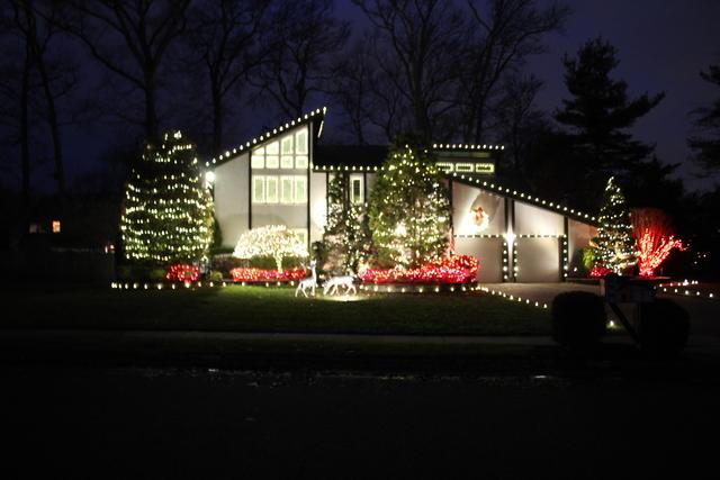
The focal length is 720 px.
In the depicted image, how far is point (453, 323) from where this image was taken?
653 inches

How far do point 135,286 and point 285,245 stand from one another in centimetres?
597

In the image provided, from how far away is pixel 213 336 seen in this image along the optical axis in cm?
1480

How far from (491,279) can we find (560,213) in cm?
421

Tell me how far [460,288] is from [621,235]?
29.4 ft

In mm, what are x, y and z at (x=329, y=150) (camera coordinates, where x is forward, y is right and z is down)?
(35938, -1553, -4518)

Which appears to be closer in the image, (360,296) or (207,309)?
(207,309)

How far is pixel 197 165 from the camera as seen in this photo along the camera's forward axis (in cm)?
2930

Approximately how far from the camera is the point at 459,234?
31578mm

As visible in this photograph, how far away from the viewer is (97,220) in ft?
169

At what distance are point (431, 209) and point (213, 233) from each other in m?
9.85

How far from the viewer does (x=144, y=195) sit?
28188 mm

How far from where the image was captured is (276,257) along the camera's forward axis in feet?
93.7

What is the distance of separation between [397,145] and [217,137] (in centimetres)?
1948

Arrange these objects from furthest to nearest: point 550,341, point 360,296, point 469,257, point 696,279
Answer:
point 696,279 > point 469,257 > point 360,296 > point 550,341

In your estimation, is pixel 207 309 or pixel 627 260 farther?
pixel 627 260

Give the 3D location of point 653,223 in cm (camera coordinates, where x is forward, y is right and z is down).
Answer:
(3259, 1334, -77)

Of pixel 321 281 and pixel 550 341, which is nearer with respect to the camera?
pixel 550 341

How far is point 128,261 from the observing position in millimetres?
28016

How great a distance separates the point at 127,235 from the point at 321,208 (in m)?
8.48

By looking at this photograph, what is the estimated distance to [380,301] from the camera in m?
21.4

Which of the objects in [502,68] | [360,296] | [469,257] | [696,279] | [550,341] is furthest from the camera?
[502,68]

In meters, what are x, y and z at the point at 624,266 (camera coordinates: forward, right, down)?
(29.30, 10.84, 1.10)
